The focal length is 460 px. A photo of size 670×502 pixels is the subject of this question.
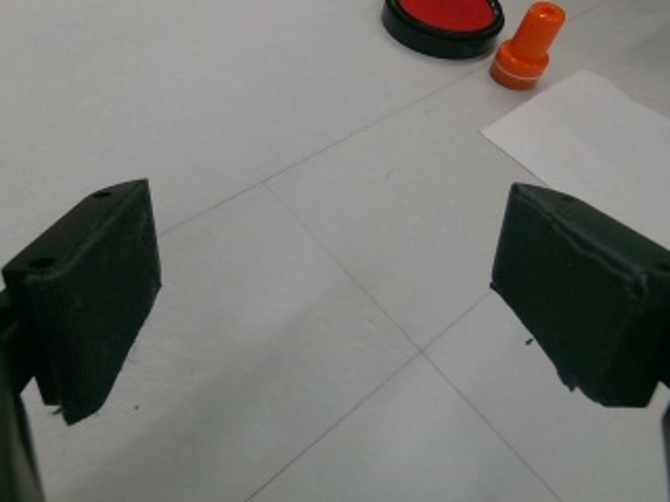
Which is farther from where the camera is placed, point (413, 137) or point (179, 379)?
point (413, 137)

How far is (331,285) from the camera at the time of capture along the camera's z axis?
0.167m

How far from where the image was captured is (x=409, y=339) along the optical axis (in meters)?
0.160

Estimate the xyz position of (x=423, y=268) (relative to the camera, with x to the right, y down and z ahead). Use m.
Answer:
(0.034, 0.007, 0.178)

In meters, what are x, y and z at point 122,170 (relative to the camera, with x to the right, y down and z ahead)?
(-0.087, -0.033, 0.180)

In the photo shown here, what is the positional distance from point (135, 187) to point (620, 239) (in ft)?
0.303

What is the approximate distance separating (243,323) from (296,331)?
1.8 cm

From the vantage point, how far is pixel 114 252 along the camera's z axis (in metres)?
0.082

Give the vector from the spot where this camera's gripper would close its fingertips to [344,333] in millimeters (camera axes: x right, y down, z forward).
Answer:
(7, 33, 50)

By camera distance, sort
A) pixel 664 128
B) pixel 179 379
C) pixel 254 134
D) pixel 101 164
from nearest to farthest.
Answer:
pixel 179 379, pixel 101 164, pixel 254 134, pixel 664 128

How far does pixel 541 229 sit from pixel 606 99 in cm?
21.5

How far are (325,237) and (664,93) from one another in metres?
0.225

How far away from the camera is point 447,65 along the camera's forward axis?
10.04 inches

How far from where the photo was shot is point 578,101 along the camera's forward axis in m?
0.254

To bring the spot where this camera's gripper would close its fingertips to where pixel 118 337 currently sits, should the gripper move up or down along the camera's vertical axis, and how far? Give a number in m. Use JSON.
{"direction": "down", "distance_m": 0.021}

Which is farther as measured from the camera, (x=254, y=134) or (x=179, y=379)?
(x=254, y=134)

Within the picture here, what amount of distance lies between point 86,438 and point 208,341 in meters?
0.044

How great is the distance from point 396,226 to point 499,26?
15.2 centimetres

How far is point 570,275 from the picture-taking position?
83mm

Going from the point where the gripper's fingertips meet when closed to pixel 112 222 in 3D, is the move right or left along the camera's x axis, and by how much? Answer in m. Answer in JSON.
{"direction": "left", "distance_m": 0.038}

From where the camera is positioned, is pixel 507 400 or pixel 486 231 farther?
pixel 486 231

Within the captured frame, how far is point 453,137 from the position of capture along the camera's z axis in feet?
0.732

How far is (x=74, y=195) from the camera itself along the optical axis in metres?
0.170

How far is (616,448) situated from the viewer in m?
0.151

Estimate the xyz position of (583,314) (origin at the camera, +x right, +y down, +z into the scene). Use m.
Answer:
(0.042, 0.011, 0.081)

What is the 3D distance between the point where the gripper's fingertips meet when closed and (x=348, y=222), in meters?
0.077

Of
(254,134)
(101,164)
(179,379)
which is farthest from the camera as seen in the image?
(254,134)
